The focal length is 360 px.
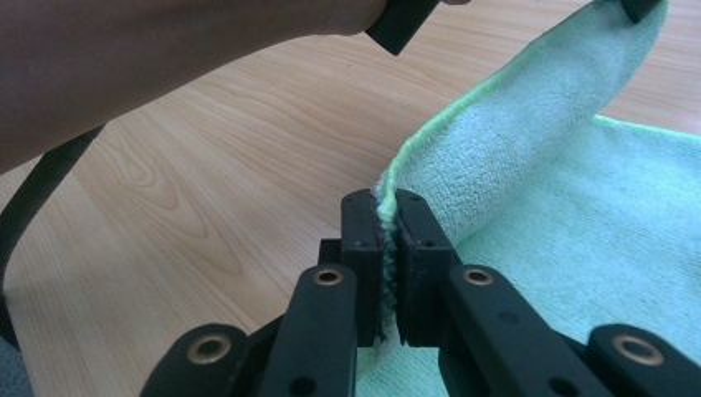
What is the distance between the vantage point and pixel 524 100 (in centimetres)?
15.9

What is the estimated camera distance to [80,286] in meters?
0.201

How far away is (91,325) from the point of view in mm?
182

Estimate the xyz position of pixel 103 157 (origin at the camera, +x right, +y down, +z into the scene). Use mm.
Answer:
(-202, -33, 293)

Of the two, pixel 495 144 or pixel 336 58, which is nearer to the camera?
pixel 495 144

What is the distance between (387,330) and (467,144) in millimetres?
78

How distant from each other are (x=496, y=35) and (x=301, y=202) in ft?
0.916

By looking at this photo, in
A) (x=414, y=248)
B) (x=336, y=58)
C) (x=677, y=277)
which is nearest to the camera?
(x=414, y=248)

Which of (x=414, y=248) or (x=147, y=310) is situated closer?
(x=414, y=248)

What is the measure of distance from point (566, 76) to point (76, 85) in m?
0.195

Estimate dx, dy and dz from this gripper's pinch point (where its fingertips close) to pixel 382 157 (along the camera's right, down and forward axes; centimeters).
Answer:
(1.4, -3.4, 13.5)

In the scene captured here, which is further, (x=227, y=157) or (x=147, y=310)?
(x=227, y=157)

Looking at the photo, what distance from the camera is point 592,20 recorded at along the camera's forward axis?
0.601 ft

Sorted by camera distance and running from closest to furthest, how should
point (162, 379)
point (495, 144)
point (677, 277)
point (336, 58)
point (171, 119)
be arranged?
point (162, 379), point (495, 144), point (677, 277), point (171, 119), point (336, 58)

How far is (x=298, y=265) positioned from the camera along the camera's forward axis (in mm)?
193

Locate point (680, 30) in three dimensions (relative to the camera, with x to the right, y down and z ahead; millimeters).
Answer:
(298, -151, 323)

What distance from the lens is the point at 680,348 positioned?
132mm

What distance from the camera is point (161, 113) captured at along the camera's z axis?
334 mm

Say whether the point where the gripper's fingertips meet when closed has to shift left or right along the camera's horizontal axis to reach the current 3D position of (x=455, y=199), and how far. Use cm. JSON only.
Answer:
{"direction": "right", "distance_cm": 2.9}

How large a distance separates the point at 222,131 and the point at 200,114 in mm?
43

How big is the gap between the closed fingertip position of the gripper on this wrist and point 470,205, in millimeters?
42

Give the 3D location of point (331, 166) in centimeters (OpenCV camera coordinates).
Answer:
(-1.3, -2.2, 24.8)

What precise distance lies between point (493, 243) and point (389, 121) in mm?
131

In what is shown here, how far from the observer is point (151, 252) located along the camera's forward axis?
0.697 feet

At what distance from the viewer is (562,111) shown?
0.162 m

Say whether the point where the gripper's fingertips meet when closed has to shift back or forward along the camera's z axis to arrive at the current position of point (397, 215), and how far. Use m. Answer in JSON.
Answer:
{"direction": "back", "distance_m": 0.020}

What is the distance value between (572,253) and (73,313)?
259mm
